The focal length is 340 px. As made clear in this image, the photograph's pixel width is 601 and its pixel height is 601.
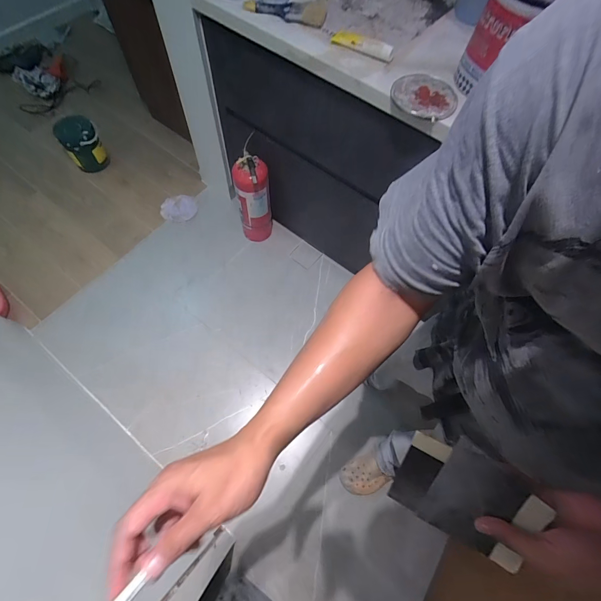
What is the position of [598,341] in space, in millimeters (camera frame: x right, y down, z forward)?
(234, 32, 264)

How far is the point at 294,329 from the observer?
4.721 ft

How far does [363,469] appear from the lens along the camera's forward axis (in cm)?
119.9

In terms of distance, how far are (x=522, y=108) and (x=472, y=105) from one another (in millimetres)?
50

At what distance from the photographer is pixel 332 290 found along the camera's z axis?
152.4 centimetres

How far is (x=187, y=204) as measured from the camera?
1.747 m

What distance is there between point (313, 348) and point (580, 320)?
0.769 feet

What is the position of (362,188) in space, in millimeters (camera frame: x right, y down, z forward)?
(193, -347, 1043)

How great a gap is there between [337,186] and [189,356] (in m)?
0.975

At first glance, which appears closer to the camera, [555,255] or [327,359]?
[555,255]

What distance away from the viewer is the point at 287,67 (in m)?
1.006

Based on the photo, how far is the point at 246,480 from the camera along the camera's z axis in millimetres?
300

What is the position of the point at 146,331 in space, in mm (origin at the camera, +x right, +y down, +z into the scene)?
(-644, 128, 1411)

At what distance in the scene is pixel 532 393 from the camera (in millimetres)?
339

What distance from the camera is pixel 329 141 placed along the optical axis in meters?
1.026

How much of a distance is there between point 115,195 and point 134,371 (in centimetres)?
106.0

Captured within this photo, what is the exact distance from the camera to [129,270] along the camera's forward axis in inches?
61.13

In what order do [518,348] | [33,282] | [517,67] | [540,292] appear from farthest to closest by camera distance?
[33,282] > [518,348] > [540,292] > [517,67]

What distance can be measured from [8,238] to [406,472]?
7.124 feet

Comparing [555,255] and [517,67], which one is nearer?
[517,67]

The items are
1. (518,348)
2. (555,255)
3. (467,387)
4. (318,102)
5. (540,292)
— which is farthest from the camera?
(318,102)

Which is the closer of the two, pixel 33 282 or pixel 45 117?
pixel 33 282

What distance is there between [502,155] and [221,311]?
1385mm
